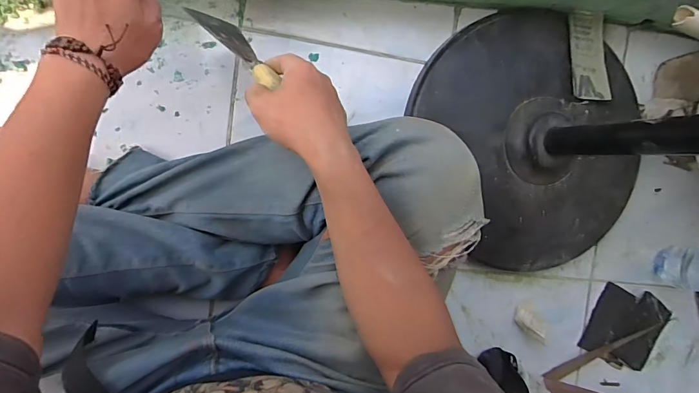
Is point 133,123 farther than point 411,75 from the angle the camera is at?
No

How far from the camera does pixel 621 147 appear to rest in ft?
1.370

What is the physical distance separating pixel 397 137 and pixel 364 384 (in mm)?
256

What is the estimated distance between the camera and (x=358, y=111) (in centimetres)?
55.4

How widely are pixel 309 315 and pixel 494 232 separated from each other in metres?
0.323

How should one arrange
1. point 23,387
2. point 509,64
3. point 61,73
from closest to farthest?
1. point 23,387
2. point 61,73
3. point 509,64

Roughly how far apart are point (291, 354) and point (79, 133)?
0.892 feet

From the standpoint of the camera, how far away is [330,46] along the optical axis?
0.545 meters

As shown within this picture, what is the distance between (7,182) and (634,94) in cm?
79.7

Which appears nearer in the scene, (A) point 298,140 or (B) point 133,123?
(A) point 298,140

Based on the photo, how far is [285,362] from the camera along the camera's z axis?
15.16 inches

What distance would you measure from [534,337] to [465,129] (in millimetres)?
347

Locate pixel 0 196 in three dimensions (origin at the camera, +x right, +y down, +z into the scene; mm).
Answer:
(-226, 0, 251)

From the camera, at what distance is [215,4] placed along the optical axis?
0.512 m

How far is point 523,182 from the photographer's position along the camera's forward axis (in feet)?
1.837

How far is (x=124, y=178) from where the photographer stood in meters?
0.444

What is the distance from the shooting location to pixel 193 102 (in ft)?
1.672

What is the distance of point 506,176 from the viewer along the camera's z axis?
557 mm

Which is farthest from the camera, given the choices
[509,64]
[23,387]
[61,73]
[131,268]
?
[509,64]

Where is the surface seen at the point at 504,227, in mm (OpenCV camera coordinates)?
(231, 46, 577)

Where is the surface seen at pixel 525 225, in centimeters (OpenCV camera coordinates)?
(26.2, 4.3, 57.4)

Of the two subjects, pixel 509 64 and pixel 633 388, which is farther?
pixel 633 388

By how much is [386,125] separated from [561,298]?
0.488m
